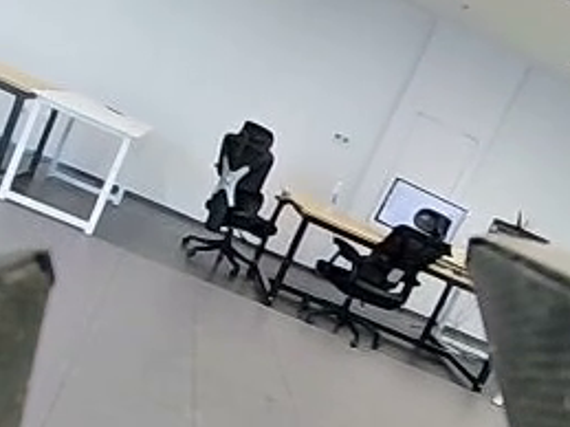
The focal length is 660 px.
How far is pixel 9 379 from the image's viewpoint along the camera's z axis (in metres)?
0.082

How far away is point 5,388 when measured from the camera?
0.267ft

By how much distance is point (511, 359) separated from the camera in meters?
0.086

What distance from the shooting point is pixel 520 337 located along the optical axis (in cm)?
8.4
